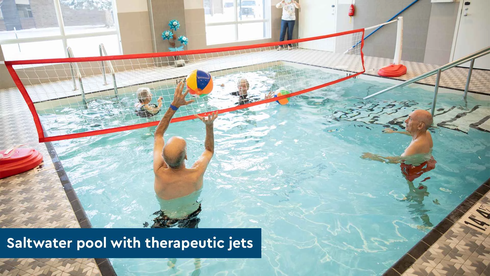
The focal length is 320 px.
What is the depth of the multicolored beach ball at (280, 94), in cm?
555.5
